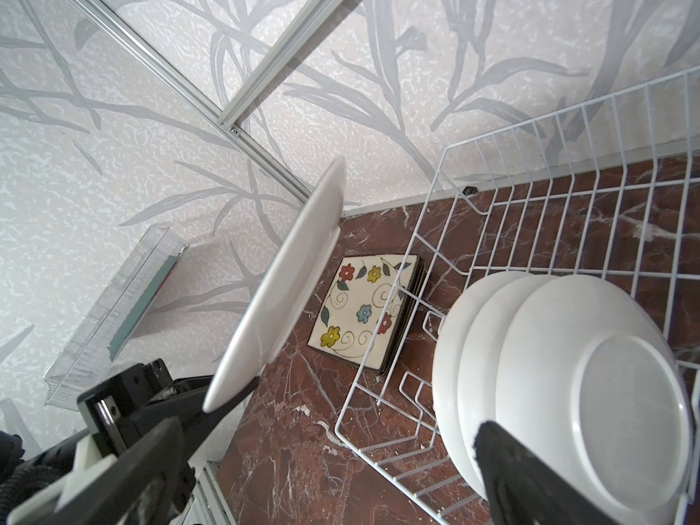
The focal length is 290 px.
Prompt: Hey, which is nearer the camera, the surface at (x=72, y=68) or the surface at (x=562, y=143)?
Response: It's the surface at (x=562, y=143).

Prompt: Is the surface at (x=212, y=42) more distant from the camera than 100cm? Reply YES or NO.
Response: NO

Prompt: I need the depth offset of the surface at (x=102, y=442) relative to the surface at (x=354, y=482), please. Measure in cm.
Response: That's about -27.6cm.

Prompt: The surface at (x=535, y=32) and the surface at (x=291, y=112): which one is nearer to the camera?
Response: The surface at (x=535, y=32) is the nearer one.

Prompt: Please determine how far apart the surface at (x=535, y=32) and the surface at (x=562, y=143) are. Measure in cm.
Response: The distance is about 16.5cm.

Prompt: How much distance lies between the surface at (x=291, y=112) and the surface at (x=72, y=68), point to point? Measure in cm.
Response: I'd say 45.0cm.

